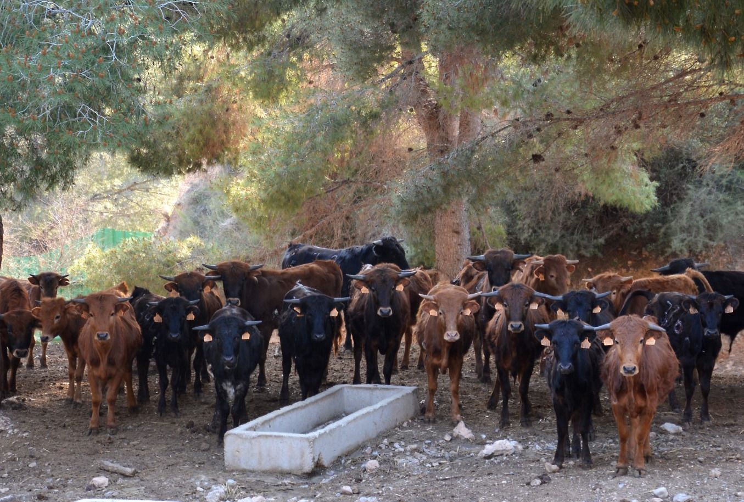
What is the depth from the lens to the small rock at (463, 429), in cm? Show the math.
Edges: (452, 434), (473, 434)
True span across the line of sight: about 23.1 cm
Span in the image = 473 - 452 = 21 px
Focal length: about 850 px
Depth = focal length * true span / span in the image = 850 * 23.1 / 21 = 935.0 cm
